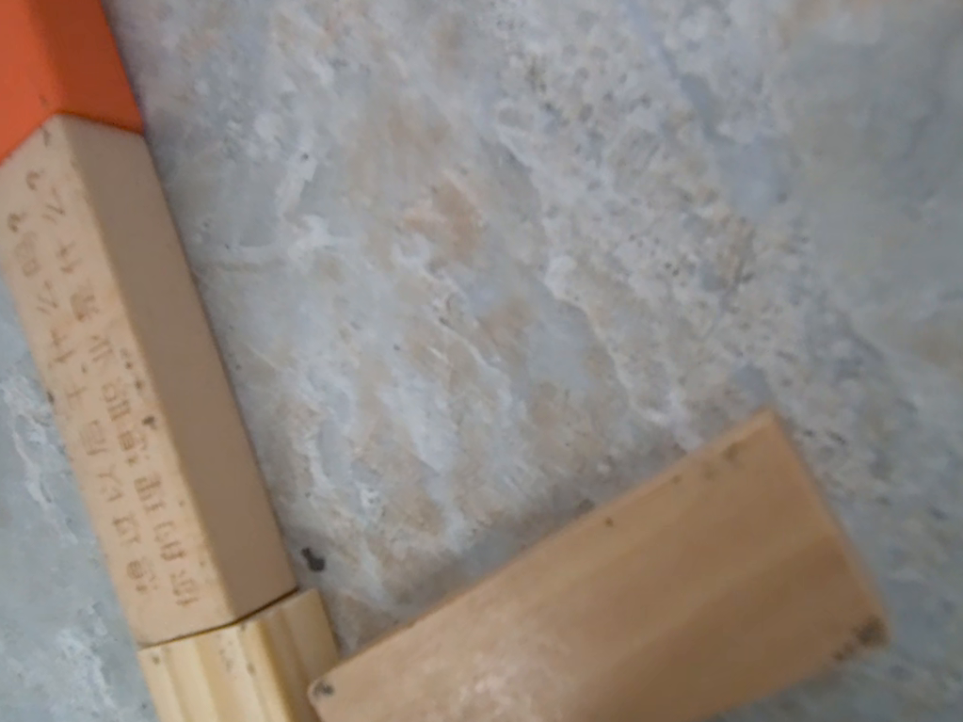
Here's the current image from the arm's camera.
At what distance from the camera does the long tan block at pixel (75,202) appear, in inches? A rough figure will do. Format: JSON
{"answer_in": 4}

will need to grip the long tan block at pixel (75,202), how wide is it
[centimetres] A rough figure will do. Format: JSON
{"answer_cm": 3}

